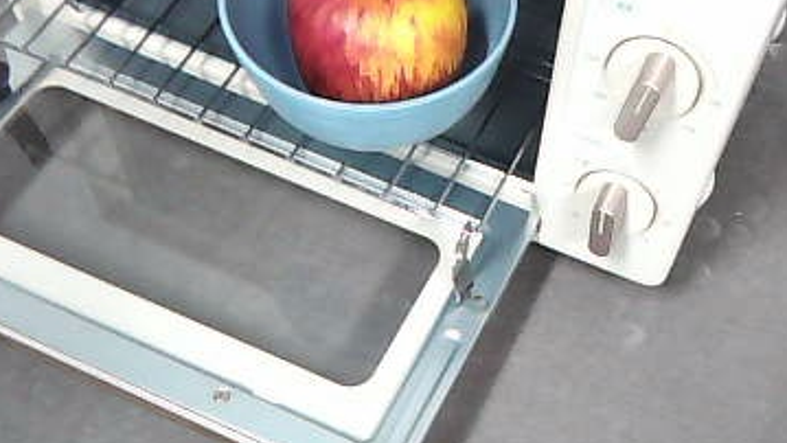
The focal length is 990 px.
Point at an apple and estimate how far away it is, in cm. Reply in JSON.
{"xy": [378, 12], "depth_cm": 37.7}
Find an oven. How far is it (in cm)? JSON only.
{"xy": [106, 198], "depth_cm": 51.0}
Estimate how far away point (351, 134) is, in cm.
39.1
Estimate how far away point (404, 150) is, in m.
0.477
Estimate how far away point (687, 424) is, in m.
0.467
